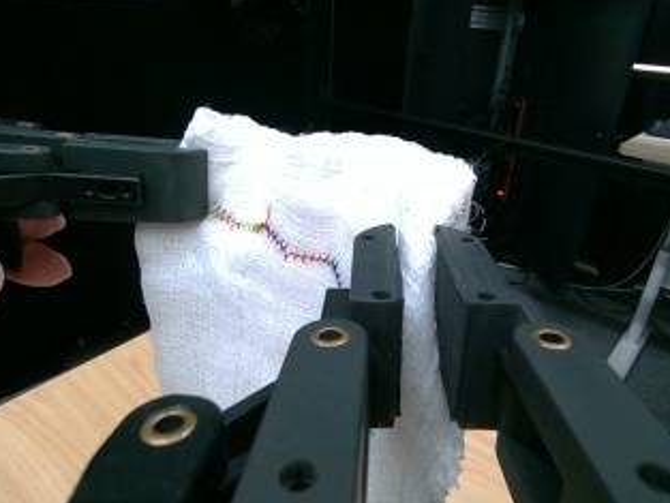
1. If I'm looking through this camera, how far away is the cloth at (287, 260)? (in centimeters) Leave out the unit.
15.3
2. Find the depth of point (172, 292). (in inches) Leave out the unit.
6.6
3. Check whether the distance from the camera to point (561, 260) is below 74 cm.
no
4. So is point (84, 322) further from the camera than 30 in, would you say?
yes
